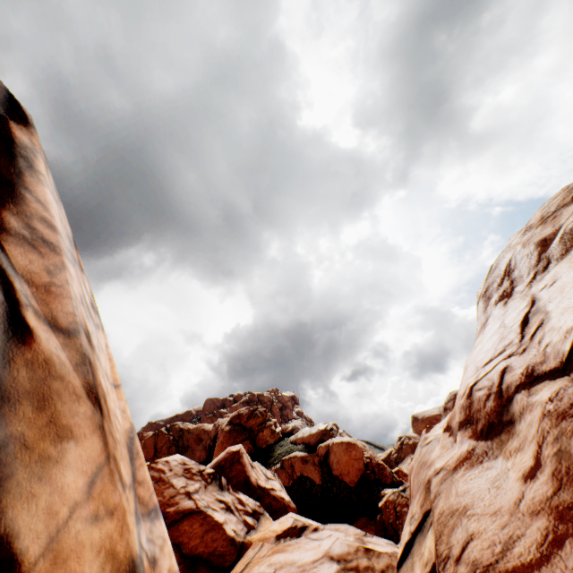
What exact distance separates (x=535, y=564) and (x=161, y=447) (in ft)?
243

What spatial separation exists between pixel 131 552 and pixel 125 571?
210mm

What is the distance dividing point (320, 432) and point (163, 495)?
111 ft

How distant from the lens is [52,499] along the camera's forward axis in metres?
2.58

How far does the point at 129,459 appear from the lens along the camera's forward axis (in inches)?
195

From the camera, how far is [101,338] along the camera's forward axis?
5680 mm

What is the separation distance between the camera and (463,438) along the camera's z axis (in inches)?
288

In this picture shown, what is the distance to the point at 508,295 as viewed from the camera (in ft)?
35.2

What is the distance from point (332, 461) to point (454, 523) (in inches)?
1461

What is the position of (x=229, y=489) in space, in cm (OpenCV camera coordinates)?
(-328, 1170, 1653)

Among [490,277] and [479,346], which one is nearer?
[479,346]

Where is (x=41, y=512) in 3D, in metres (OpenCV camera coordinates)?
(-2.08, 1.92, 2.43)

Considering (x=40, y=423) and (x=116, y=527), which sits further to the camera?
(x=116, y=527)

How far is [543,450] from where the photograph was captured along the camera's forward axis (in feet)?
15.6

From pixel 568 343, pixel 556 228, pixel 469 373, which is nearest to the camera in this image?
pixel 568 343

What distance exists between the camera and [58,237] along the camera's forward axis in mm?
4562

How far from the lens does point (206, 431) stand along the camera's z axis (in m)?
65.6

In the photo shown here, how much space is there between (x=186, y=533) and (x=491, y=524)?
13.3 metres

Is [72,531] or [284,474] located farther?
[284,474]

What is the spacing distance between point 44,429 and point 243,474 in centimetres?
1965

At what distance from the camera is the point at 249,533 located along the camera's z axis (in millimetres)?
14188

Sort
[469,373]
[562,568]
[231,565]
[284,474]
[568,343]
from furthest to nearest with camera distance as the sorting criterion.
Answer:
[284,474] > [231,565] > [469,373] > [568,343] > [562,568]

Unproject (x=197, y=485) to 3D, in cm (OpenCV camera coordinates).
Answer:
(-475, 1062, 1527)
